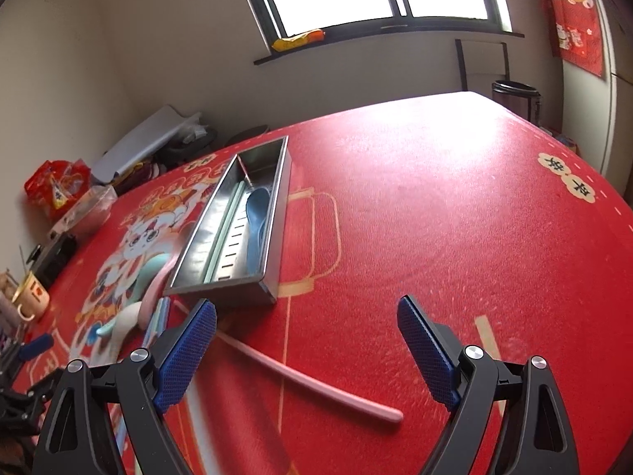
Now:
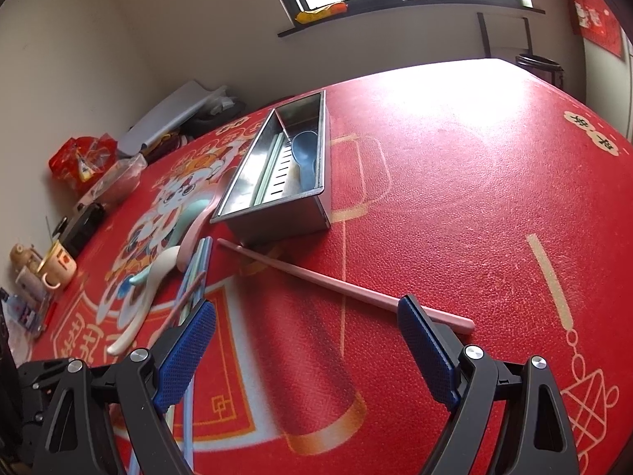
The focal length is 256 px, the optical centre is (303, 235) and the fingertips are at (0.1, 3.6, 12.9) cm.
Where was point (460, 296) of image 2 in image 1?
[394, 385]
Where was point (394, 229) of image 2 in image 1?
[337, 309]
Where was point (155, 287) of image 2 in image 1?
[119, 343]
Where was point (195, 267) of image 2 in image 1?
[154, 327]
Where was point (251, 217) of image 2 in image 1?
[200, 294]
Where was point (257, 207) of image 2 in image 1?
[205, 287]
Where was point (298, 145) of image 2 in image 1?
[252, 207]
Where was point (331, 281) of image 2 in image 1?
[271, 363]
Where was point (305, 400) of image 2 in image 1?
[248, 465]
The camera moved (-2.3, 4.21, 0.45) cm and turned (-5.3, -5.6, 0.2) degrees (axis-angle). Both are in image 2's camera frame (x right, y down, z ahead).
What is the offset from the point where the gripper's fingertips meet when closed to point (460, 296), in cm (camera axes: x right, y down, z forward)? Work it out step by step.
Same point in image 1: (394, 385)
Lens distortion: too large to triangulate
Depth by eye ≈ 12.3 cm
Right of the camera ≈ 8.9 cm
Down from the camera ≈ 3.5 cm
From the fingertips = (right, down, depth) - fingertips = (8.9, 3.5, 12.3) - (0.1, 3.6, 12.9) = (8.8, -0.1, -0.6) cm
Between the fingers? no
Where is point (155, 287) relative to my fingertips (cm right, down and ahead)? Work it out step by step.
Same point in image 1: (119, 343)
Lens distortion: too large to triangulate
Depth by eye ≈ 22.3 cm
Right of the camera ≈ -14.9 cm
Down from the camera ≈ 5.2 cm
From the fingertips = (right, down, depth) - fingertips = (-14.9, 5.2, 22.3) - (0.1, 3.6, 12.9) = (-15.0, 1.6, 9.4) cm
Between the fingers? no
